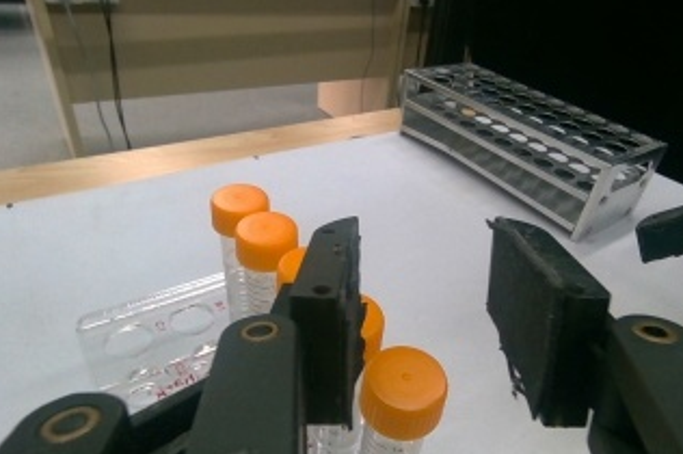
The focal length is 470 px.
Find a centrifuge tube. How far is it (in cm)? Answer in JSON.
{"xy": [405, 383], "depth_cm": 11.3}
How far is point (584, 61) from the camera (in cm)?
117.4
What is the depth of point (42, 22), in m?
1.194
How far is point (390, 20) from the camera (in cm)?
168.8
